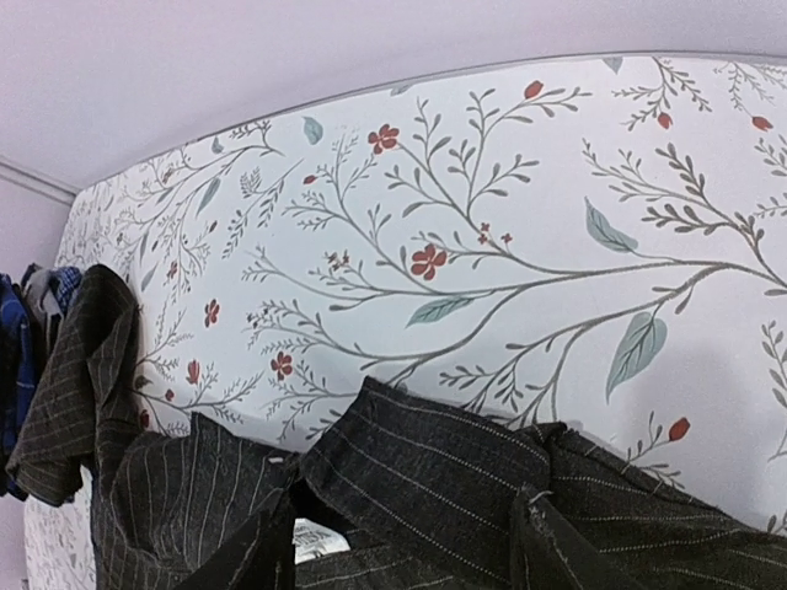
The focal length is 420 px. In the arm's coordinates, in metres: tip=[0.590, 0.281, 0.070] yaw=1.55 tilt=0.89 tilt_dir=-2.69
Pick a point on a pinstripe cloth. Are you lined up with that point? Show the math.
Pinstripe cloth: pixel (444, 498)
Spot straight below the gripper: (456, 487)
Gap right in the picture ≈ -0.004 m
Gap up in the picture ≈ -0.004 m
Picture right, in the arm's axes = (cos(yaw), sin(yaw)) = (cos(1.55), sin(1.55)) = (0.021, 1.000)
Picture up, in the arm's axes = (-sin(yaw), cos(yaw)) = (-1.000, 0.021)
Move = gap right × picture right + gap up × picture up = -0.004 × (0.021, 1.000) + (-0.004) × (-1.000, 0.021) = (0.004, -0.004) m
New position = tip + move = (0.590, 0.281) + (0.004, -0.004) = (0.594, 0.277) m
Distance to move = √(0.004² + (-0.004)²) = 0.006 m
Lined up (within 0.02 m)? 0.006 < 0.02, so yes
